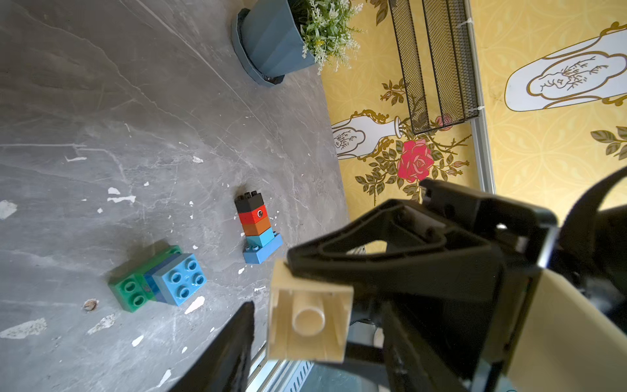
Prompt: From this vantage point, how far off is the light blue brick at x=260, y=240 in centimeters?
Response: 35.0

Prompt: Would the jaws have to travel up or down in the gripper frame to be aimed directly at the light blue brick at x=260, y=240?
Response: down

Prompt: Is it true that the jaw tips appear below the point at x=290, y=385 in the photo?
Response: no

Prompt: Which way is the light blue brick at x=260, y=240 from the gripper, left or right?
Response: left

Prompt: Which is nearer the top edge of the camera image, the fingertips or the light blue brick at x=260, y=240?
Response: the light blue brick at x=260, y=240

